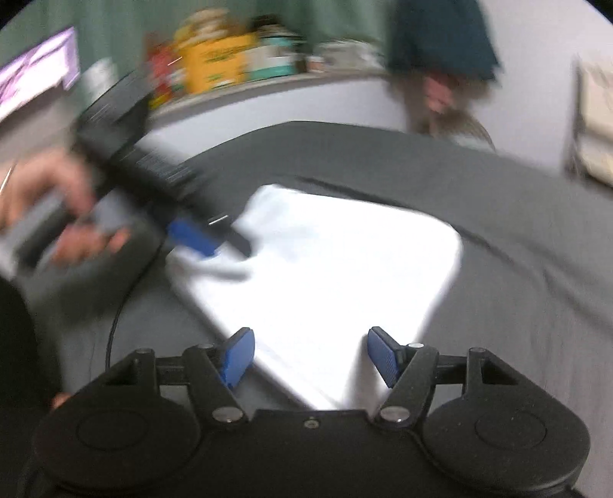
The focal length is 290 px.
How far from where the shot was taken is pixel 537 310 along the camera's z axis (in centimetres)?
19.5

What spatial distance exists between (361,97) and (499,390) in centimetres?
127.5

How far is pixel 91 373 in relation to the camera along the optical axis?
0.185 meters

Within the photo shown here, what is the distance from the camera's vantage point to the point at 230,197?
420mm

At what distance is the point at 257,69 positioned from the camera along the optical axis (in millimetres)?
945

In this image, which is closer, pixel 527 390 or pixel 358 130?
pixel 527 390

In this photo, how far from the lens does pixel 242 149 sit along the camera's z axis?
0.637m

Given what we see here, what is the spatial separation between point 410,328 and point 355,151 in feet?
1.419

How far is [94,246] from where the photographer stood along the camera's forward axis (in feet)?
0.571

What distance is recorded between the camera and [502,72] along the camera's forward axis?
104.5 cm

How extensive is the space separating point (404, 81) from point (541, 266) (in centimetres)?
145.6

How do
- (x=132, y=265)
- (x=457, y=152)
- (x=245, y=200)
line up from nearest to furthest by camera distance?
(x=132, y=265) < (x=245, y=200) < (x=457, y=152)

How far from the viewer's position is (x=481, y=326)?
194 mm

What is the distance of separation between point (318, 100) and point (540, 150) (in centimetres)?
129.0

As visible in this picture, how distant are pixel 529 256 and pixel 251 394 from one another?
0.302 metres

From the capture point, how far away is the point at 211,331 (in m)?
0.219

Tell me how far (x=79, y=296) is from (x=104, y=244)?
0.167 metres

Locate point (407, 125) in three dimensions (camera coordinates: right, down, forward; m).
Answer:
(0.547, -0.821, 1.467)

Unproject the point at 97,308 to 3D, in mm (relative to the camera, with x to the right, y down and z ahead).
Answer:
(-241, 47, 251)

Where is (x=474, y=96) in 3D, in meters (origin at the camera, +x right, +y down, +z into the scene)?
(0.930, -0.982, 1.255)

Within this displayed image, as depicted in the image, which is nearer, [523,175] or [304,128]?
[523,175]

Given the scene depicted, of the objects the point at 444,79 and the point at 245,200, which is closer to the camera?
the point at 245,200

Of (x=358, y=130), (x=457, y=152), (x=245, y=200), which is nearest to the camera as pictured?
(x=245, y=200)
